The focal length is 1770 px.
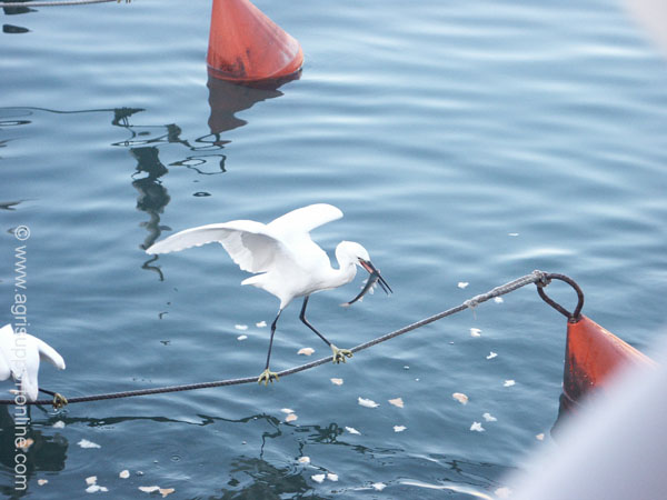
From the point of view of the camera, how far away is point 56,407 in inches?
508

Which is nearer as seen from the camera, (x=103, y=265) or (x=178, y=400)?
(x=178, y=400)

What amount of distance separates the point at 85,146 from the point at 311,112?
134 inches

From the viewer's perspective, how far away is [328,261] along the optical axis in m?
12.8

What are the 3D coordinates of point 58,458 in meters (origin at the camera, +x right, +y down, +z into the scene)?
(-1.95, 1.48, 12.54)

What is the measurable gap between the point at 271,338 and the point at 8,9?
51.6ft

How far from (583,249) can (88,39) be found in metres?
10.9

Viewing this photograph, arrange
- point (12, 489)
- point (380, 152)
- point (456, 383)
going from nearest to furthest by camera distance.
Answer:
point (12, 489) < point (456, 383) < point (380, 152)

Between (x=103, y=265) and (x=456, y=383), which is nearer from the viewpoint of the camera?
(x=456, y=383)

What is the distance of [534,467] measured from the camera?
41.4ft

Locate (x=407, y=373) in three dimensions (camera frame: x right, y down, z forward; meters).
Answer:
(0.61, 1.02, 14.53)

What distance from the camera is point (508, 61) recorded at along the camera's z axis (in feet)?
83.5

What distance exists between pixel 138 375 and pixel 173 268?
9.89 ft

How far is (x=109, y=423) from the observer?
1323 centimetres

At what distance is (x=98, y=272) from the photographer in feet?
54.9

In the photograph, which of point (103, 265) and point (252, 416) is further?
point (103, 265)

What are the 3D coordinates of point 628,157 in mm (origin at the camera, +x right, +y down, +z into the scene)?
(3506, -1103, 20984)

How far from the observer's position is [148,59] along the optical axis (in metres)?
25.2

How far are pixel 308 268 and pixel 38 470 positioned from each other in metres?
2.36

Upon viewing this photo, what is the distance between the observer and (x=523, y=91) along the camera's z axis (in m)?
23.9

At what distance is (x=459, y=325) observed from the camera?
51.9 ft

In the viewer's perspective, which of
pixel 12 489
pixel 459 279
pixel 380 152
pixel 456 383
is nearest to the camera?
pixel 12 489

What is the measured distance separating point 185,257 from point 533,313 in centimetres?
362
